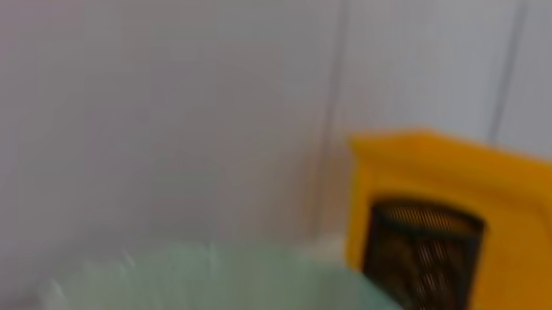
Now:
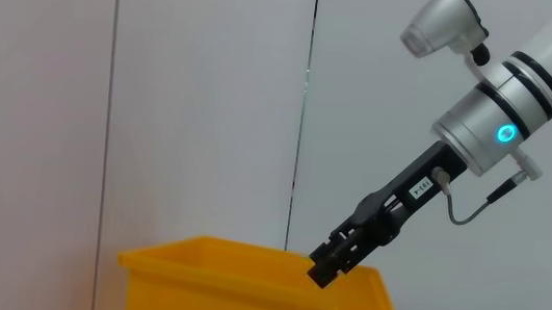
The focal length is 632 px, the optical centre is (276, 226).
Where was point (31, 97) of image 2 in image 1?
out of view
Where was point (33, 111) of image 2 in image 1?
[292, 7]
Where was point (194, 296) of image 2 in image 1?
[417, 183]
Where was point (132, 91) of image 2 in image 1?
out of view
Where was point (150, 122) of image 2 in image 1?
[383, 20]
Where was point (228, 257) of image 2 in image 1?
[444, 154]
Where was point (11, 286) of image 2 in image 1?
[263, 160]
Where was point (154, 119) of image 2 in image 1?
[387, 17]
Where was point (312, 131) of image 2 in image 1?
[536, 35]
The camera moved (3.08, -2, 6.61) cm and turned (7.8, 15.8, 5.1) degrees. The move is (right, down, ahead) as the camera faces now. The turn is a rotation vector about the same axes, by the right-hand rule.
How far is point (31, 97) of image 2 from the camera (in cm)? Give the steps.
In image 1: out of view, so can't triangulate
Estimated depth ≈ 47.0 cm
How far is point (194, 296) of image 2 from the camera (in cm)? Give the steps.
In image 1: (417, 183)
Lens distortion: small
Without the rotation = (417, 183) rotated by (-7.8, -15.8, -5.1) degrees = (240, 265)
Disparity in x = 240 - 194 = 46 px
Pixels from centre = 240 - 276 = -36 px
Depth = (focal length · move right - pixels from centre · move ahead) / disparity = (632 · 3.08 - (-36) · 6.61) / 46 = (1946.56 - (-237.96)) / 46 = 2184.52 / 46 = 47.5 cm
